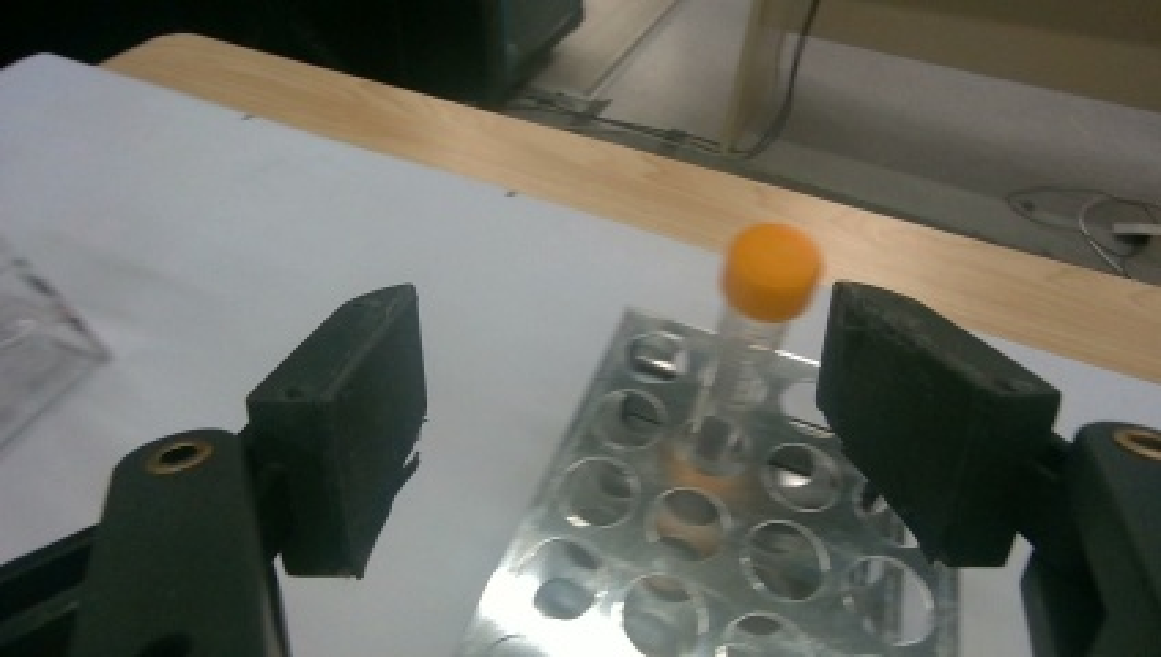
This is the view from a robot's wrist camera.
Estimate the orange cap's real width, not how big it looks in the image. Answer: I'd say 2 cm.
